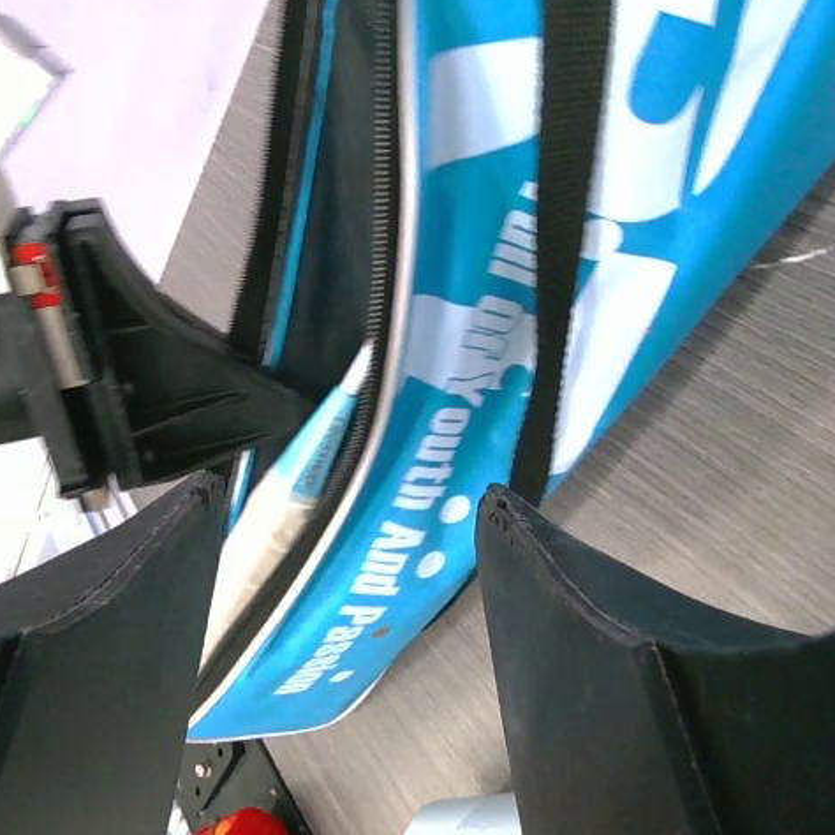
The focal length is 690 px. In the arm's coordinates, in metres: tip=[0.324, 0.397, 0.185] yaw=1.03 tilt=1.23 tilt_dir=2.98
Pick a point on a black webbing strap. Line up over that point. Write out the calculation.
Black webbing strap: at (580, 99)
Going straight down, the gripper lands at: (670, 520)
Gap right in the image ≈ 0.036 m (measured in the arm's xy plane; from this camera angle, the point appears left of the landing spot)
Gap up in the image ≈ 0.103 m
Image right, in the arm's axes = (cos(yaw), sin(yaw)) = (cos(1.03), sin(1.03)) = (0.515, 0.857)
Image up, in the arm's axes = (-sin(yaw), cos(yaw)) = (-0.857, 0.515)
Move = gap right × image right + gap up × image up = 0.036 × (0.515, 0.857) + 0.103 × (-0.857, 0.515) = (-0.070, 0.084) m
Target = tip + move = (0.324, 0.397) + (-0.070, 0.084) = (0.254, 0.481) m
Length of the move = √((-0.070)² + 0.084²) = 0.109 m
Lined up to begin with (within 0.02 m)? 0.109 ≥ 0.02, so no
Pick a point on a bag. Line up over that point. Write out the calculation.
Bag: at (397, 236)
Going straight down, the gripper lands at: (670, 520)
Gap right in the image ≈ -0.007 m
Gap up in the image ≈ 0.070 m
Image right, in the arm's axes = (cos(yaw), sin(yaw)) = (cos(1.03), sin(1.03)) = (0.515, 0.857)
Image up, in the arm's axes = (-sin(yaw), cos(yaw)) = (-0.857, 0.515)
Move = gap right × image right + gap up × image up = -0.007 × (0.515, 0.857) + 0.070 × (-0.857, 0.515) = (-0.064, 0.030) m
Target = tip + move = (0.324, 0.397) + (-0.064, 0.030) = (0.260, 0.427) m
Length of the move = √((-0.064)² + 0.030²) = 0.071 m
Lined up to begin with (within 0.02 m)? 0.071 ≥ 0.02, so no
